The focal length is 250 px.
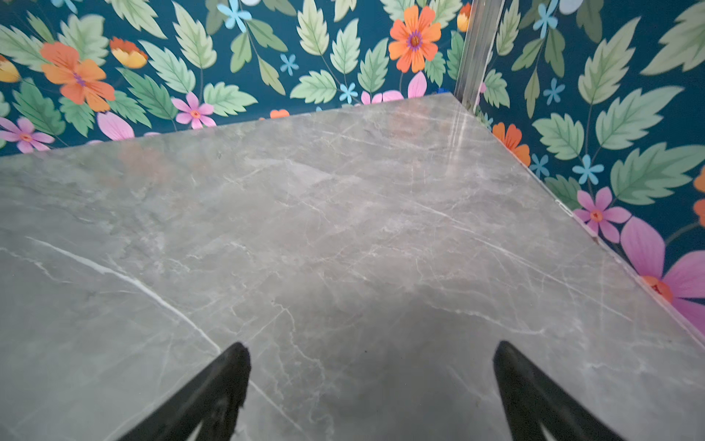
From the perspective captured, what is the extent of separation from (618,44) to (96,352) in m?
0.50

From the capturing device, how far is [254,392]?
15.9 centimetres

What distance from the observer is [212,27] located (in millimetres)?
336

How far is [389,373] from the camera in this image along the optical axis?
163 mm

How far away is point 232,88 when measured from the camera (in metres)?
0.39

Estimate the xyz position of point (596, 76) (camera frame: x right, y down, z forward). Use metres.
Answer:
(0.240, -0.133, 0.258)

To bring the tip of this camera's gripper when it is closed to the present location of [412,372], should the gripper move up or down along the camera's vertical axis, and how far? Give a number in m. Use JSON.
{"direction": "down", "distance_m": 0.048}

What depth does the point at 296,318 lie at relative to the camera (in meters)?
0.19

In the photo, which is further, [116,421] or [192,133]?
[192,133]

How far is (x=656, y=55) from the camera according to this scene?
210 mm

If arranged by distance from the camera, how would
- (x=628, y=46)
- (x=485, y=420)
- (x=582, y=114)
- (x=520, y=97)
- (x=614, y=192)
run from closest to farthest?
(x=485, y=420) < (x=628, y=46) < (x=614, y=192) < (x=582, y=114) < (x=520, y=97)

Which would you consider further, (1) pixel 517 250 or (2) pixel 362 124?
(2) pixel 362 124

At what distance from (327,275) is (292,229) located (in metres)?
0.06

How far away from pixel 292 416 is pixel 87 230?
0.29 metres

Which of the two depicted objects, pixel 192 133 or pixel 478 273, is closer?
pixel 478 273

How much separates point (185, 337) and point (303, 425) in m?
0.11

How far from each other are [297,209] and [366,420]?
0.18m

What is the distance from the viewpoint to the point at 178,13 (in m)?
0.32

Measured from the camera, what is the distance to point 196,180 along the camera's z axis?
303mm

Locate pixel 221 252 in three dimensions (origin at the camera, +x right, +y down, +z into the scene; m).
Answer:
(-0.135, 0.035, 0.231)

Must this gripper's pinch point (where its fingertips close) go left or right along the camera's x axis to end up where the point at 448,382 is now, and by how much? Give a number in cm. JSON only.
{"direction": "right", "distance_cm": 5.4}

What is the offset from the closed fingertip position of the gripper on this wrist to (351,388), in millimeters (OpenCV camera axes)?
(-8, 55, 64)

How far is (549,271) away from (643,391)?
8.1 cm

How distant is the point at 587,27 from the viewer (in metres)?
0.26

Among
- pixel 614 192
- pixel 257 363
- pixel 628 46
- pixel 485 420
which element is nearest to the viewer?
pixel 485 420

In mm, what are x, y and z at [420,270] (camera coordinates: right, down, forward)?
(47, 46, 211)

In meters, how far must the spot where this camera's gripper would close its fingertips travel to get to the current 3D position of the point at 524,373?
0.05
